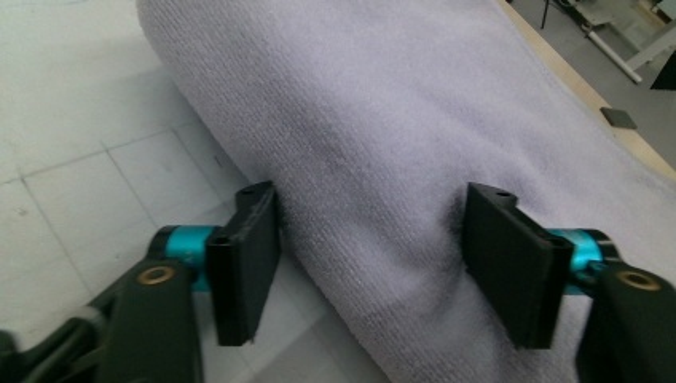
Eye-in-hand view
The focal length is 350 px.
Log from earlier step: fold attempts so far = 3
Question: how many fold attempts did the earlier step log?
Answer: 3 attempts

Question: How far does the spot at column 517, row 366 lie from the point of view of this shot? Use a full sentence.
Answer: From where the picture was taken, the spot at column 517, row 366 is about 87 mm away.

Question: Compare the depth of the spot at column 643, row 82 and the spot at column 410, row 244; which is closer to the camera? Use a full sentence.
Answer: Out of the spot at column 643, row 82 and the spot at column 410, row 244, closest to the camera is the spot at column 410, row 244.

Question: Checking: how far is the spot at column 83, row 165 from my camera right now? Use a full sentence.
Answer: The depth of the spot at column 83, row 165 is 95 mm.

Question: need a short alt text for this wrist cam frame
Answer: Two black gripper fingers with teal bands at a pale lilac-grey towel on a white surface.

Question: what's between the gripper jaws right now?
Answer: a pale purplish-grey cloth

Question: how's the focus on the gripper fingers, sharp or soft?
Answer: a bit soft

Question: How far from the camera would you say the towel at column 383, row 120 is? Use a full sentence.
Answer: Along the camera's viewing axis, the towel at column 383, row 120 is 91 mm out.

